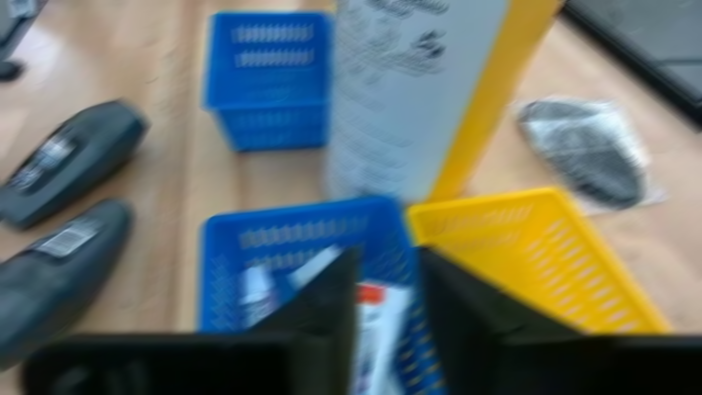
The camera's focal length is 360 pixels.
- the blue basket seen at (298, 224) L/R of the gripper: left
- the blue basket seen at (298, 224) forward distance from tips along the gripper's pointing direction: 9.7 cm
